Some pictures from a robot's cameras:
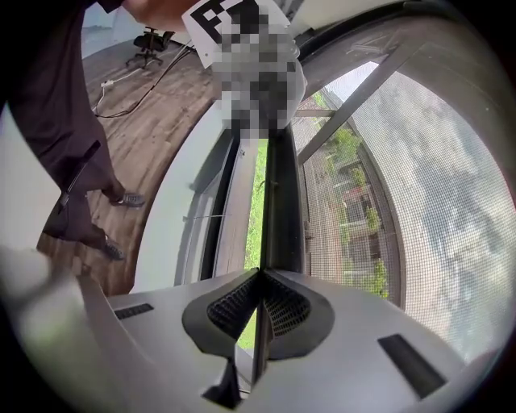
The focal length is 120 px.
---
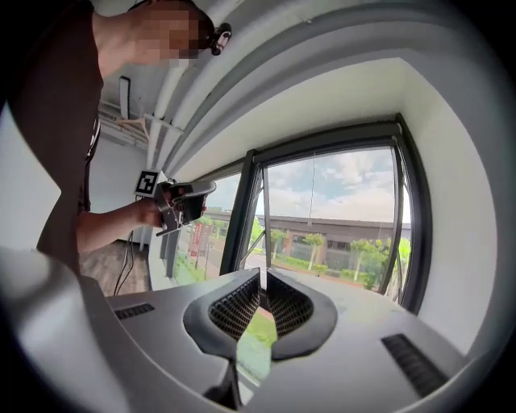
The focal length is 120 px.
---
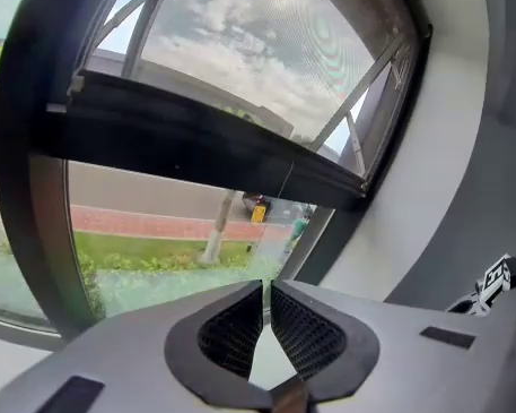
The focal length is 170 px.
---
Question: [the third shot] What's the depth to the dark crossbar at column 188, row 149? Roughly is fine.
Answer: ~26 cm

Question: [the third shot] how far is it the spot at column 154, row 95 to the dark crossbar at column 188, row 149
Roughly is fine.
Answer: ~10 cm

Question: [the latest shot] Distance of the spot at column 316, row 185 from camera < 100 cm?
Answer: yes

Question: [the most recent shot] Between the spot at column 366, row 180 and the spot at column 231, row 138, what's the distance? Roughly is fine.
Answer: ~54 cm

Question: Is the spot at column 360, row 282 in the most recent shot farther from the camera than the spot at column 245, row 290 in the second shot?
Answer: yes

